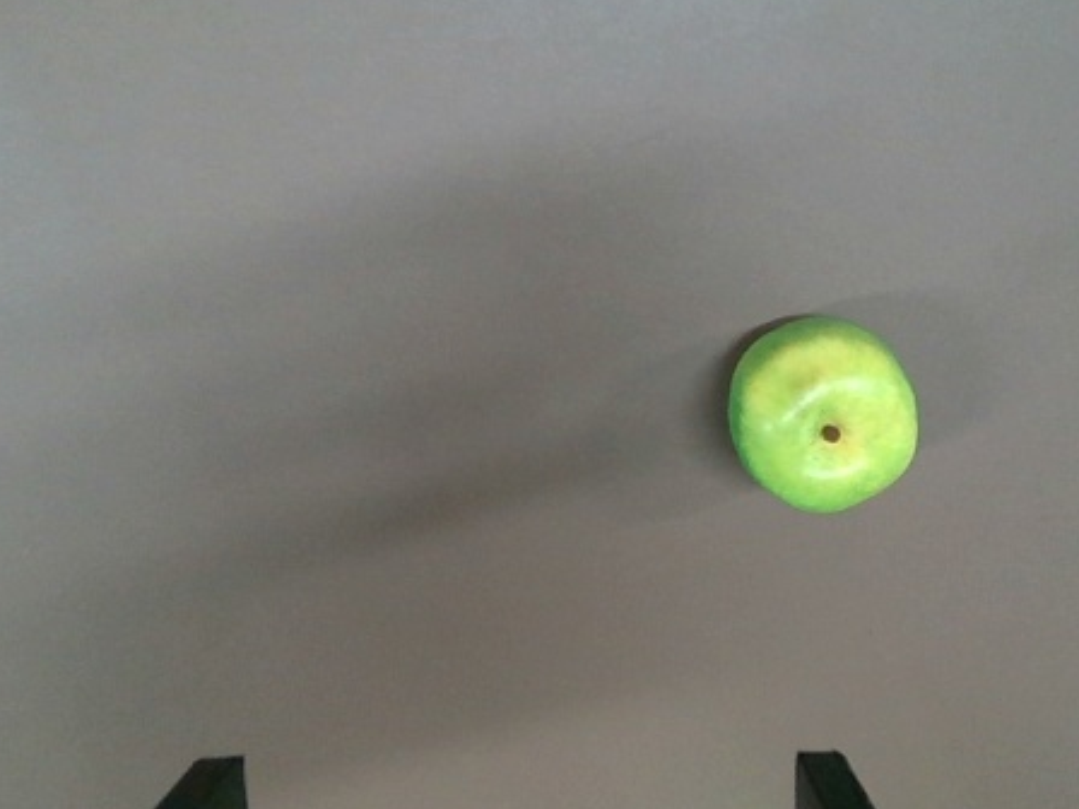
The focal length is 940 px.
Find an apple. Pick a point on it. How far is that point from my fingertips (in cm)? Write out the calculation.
Where the fingertips would meet: pixel (522, 771), depth ≈ 16.4 cm
Apple: pixel (822, 398), depth ≈ 37.7 cm
Ahead = object depth - fingertip depth = 37.7 - 16.4 = 21.3 cm
Right of the fingertips ≈ 10.7 cm
Down from the fingertips ≈ -7.3 cm
Straight-line distance = √(ahead² + right² + down²) = √(21.3² + 10.7² + (-7.3)²) = 24.9 cm
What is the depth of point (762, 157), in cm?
39.8
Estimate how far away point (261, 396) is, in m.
0.438
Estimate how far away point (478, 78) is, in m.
0.384
